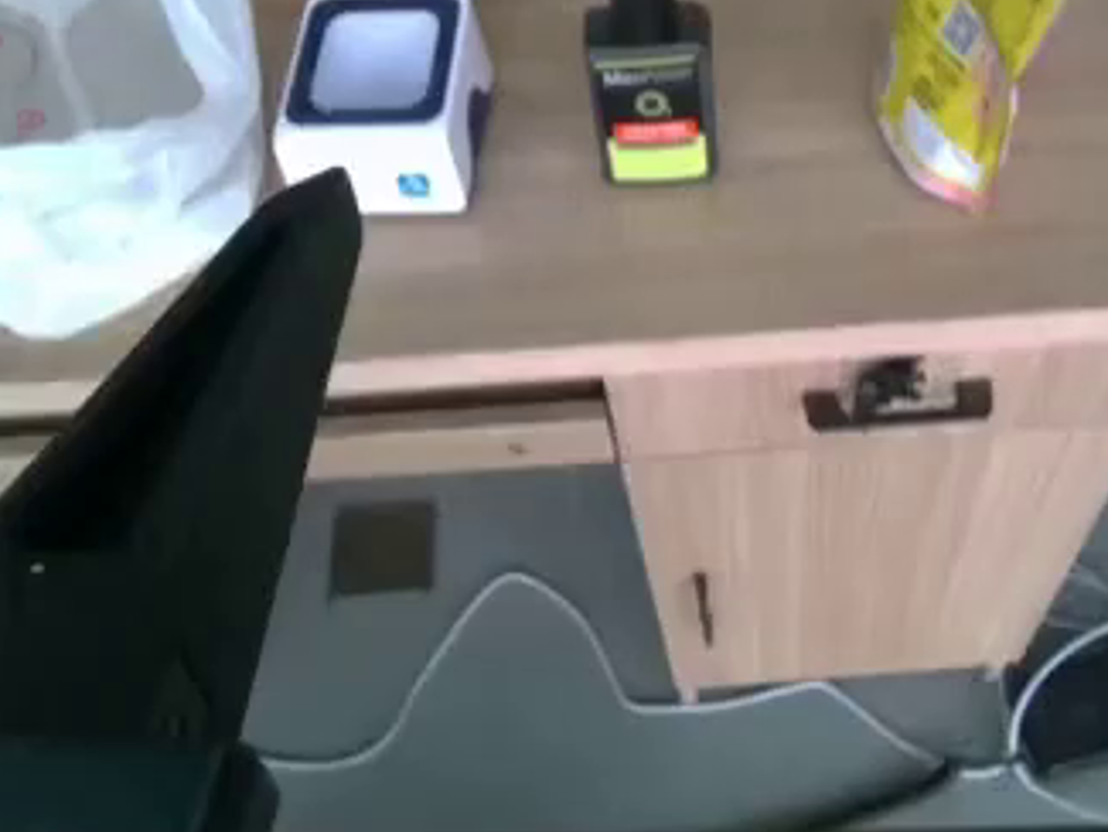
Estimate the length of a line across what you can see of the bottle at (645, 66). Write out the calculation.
Physical size: about 5.6 cm
Opposite edges: (589, 69), (708, 64)
Size in the image = sqrt((708 - 589)^2 + (69 - 64)^2) = 119 px
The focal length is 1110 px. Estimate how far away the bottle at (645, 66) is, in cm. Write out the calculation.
Depth = focal length * physical size / size in the image = 1110 * 5.6 / 119 = 52.2 cm
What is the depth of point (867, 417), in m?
0.60
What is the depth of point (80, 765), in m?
0.06
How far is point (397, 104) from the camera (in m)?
0.57
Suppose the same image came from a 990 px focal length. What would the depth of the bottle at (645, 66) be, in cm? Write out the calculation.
Depth = focal length * physical size / size in the image = 990 * 5.6 / 119 = 46.6 cm
